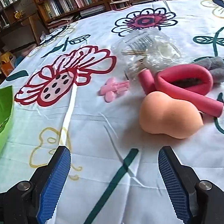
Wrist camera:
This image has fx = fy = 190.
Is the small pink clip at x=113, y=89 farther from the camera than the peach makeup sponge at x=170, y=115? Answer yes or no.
Yes
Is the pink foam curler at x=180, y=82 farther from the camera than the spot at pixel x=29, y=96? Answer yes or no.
No
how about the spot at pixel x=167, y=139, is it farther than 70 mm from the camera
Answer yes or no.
Yes
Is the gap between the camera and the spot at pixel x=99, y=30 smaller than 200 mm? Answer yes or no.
No
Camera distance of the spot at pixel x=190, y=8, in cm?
From where the picture was taken, the spot at pixel x=190, y=8 is about 34.5 cm away.
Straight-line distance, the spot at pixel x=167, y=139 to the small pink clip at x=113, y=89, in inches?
The Euclidean distance from the spot at pixel x=167, y=139 to the small pink clip at x=113, y=89 measures 4.1 in.
